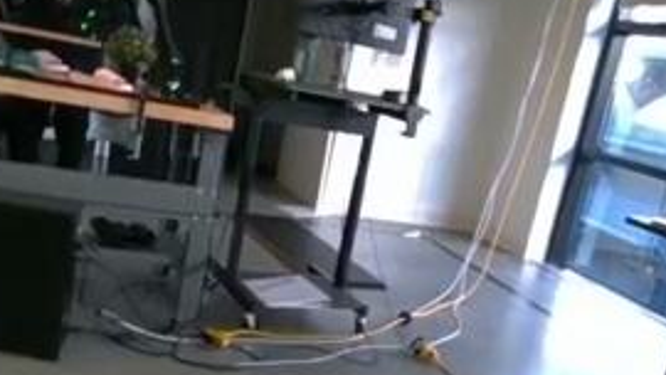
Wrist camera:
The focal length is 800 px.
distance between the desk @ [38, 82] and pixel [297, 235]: 2.17 m
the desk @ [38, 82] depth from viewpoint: 2.55 m
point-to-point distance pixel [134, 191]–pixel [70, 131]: 0.34 m
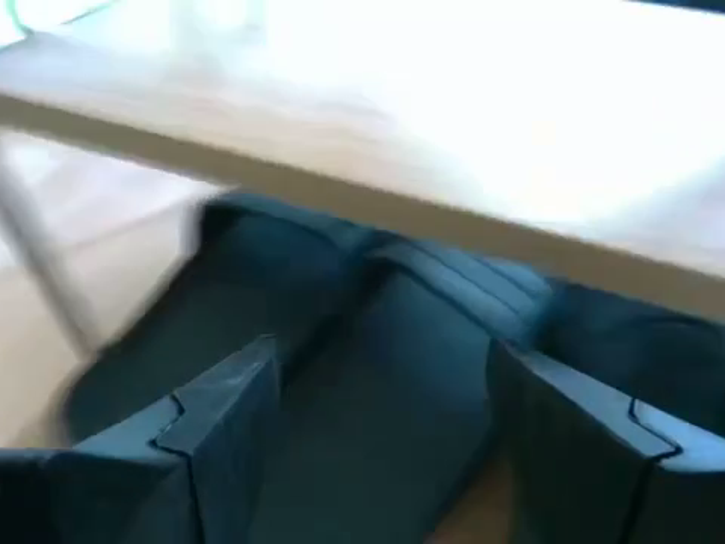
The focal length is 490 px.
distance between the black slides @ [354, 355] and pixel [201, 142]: 0.12 m
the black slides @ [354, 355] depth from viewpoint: 0.21 m
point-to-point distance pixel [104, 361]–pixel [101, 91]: 0.12 m
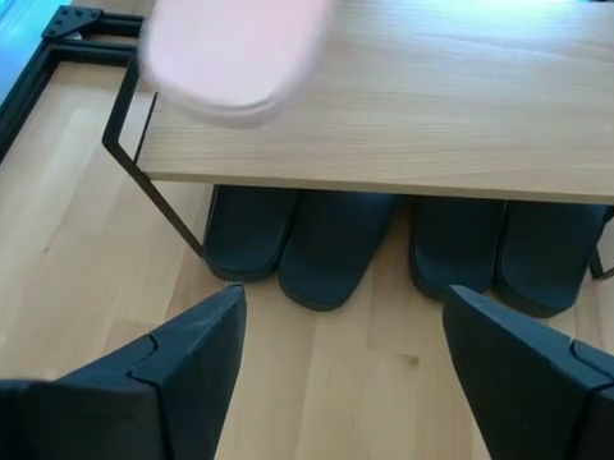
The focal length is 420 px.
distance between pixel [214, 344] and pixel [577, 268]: 0.38 m
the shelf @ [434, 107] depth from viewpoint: 0.30 m
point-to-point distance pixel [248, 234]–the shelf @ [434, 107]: 0.19 m
